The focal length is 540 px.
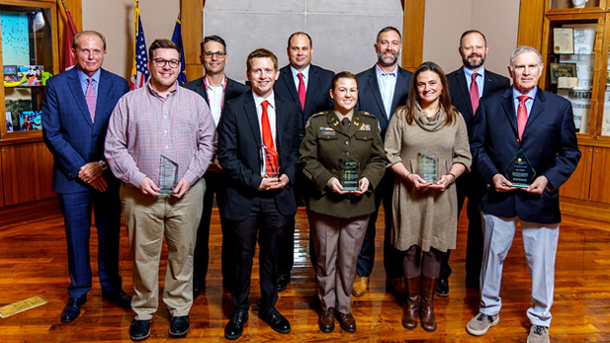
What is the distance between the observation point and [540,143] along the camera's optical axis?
2832 millimetres

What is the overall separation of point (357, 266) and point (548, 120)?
4.97 feet

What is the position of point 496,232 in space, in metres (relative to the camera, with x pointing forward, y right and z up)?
(2.96, 1.06, -0.34)

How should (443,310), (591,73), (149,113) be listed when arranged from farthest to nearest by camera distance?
(591,73), (443,310), (149,113)

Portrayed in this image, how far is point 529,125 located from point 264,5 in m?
4.01

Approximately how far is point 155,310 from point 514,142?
2.17 m

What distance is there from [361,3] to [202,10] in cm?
183

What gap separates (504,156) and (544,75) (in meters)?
3.42

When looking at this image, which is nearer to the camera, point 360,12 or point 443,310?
point 443,310

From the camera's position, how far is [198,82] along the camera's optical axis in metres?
3.38

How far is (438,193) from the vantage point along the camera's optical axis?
9.77 ft

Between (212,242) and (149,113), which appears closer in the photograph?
(149,113)

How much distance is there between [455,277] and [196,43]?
3.82m

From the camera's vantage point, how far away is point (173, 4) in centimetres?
599

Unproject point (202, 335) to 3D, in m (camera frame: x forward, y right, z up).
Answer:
(2.98, -0.57, -0.91)

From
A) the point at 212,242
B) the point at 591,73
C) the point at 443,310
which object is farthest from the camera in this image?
the point at 591,73

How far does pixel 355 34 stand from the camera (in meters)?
6.25

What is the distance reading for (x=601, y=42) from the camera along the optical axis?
537 centimetres

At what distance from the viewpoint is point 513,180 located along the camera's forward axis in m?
2.83

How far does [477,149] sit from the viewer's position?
3016mm

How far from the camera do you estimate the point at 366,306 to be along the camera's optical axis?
337cm

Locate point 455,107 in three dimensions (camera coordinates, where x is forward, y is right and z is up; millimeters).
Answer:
(3326, 933, 399)

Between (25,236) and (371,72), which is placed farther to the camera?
(25,236)
